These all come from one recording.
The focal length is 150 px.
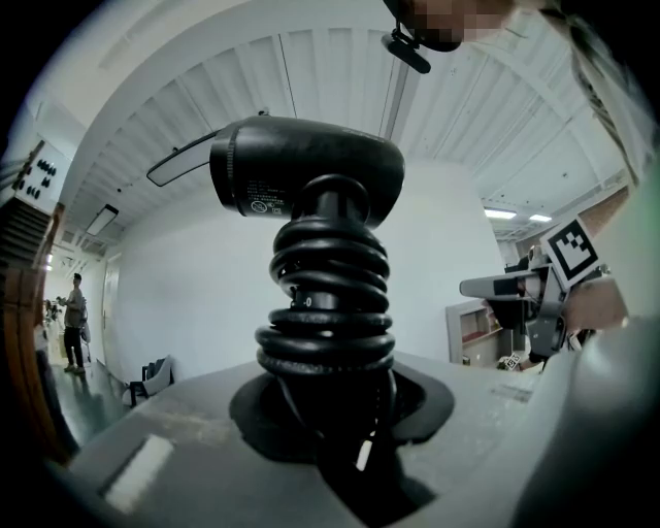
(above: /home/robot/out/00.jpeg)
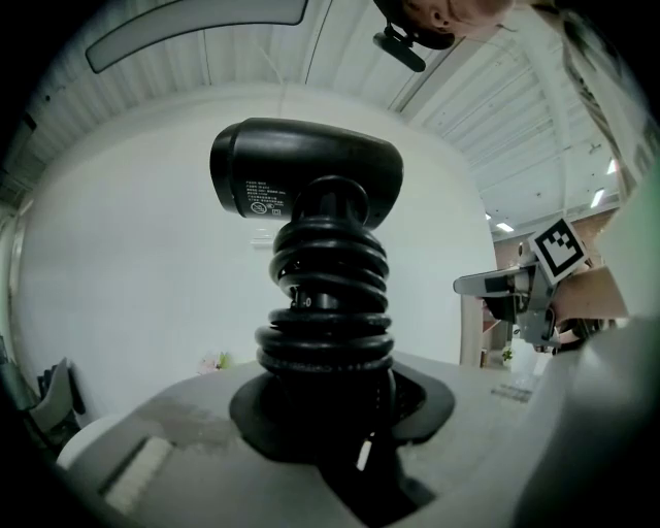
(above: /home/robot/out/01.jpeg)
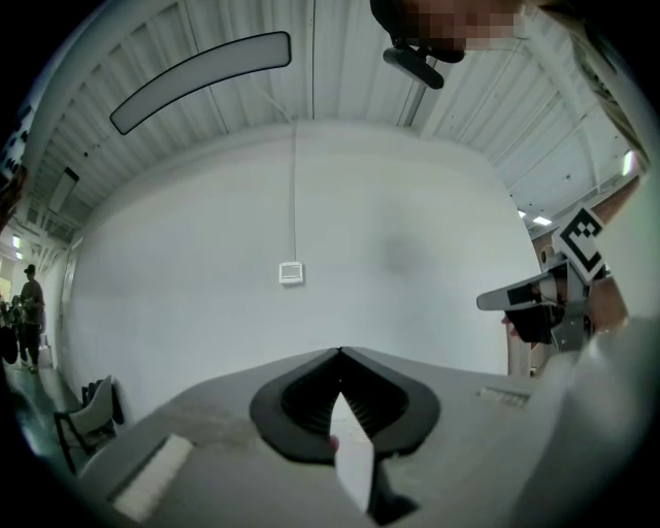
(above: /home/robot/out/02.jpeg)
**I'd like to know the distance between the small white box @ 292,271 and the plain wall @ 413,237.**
Approximately 54.2 centimetres.

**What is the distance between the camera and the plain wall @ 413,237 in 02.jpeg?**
65.3 centimetres, roughly.

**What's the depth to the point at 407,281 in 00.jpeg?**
I'd estimate 103.3 centimetres.

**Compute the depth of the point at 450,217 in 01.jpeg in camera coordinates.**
Estimated at 87.3 centimetres.

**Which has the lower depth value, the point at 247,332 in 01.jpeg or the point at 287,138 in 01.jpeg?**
That would be the point at 287,138 in 01.jpeg.

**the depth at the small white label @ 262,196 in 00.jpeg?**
Around 9.5 centimetres.

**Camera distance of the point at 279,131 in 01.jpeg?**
The point at 279,131 in 01.jpeg sits about 8.0 centimetres away.

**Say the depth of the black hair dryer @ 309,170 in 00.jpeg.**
Close to 8.8 centimetres.

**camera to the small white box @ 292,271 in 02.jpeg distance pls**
Estimated at 54.5 centimetres.

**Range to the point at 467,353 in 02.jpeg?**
I'd estimate 51.0 centimetres.

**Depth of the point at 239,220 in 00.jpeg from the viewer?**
Its depth is about 121.0 centimetres.

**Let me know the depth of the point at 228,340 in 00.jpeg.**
98.3 centimetres.

